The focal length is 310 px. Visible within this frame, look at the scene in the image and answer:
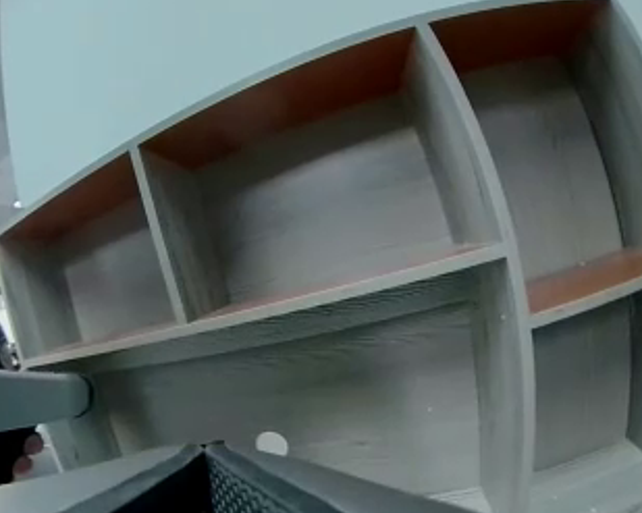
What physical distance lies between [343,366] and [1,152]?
285.3 cm

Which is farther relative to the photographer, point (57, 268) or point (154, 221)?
point (57, 268)

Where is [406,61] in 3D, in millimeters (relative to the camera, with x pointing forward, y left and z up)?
(334, -103, 211)

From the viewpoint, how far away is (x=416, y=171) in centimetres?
40.5

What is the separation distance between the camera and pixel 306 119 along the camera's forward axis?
1.304ft

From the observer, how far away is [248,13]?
1.326ft

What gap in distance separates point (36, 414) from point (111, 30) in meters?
0.628

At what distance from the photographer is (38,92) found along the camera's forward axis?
426 mm

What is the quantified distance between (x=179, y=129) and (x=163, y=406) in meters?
0.420

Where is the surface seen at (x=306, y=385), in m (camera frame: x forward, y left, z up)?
(0.417, 0.014, -0.176)

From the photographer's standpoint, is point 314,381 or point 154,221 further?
point 314,381

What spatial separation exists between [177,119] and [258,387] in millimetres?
364

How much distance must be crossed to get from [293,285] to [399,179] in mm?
189

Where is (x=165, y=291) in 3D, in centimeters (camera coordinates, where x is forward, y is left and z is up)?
(42.2, 22.8, -5.2)

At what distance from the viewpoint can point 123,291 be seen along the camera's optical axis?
0.427 m

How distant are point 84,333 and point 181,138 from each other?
394mm

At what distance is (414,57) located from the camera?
0.312m

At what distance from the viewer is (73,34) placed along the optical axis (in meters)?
0.419

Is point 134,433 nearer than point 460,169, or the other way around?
point 460,169

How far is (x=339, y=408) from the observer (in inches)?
16.33

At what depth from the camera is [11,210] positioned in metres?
0.343
